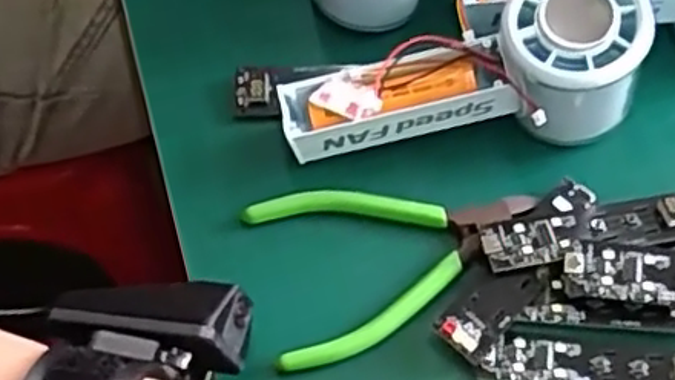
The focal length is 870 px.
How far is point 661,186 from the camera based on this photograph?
0.364 meters

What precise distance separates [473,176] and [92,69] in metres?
0.344

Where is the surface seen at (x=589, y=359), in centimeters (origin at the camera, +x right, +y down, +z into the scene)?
(10.0, 6.7, 33.5)

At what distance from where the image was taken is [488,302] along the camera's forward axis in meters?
0.343

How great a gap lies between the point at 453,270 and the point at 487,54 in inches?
3.58

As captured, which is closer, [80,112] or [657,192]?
[657,192]

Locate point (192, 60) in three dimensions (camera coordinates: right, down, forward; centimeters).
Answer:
(-7.0, -6.3, 43.5)

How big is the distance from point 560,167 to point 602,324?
0.071 metres

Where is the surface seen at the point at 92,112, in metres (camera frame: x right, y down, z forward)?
(-0.176, -0.055, 0.644)

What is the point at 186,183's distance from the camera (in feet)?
1.286

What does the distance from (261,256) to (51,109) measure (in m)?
0.323

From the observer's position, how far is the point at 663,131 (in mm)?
378

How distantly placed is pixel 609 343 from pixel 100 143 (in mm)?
456

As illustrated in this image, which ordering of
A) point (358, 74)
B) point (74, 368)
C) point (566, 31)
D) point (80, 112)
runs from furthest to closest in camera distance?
point (80, 112) → point (358, 74) → point (566, 31) → point (74, 368)

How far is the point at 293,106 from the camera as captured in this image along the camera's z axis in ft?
1.235

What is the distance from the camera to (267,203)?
374mm

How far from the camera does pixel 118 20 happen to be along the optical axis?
60.4cm

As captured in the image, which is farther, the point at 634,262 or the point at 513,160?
the point at 513,160

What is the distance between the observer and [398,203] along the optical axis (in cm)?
36.5

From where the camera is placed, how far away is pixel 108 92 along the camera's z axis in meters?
0.635

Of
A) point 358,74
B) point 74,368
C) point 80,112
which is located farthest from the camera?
point 80,112

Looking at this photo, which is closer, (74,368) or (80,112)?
(74,368)

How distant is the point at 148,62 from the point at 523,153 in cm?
19.3
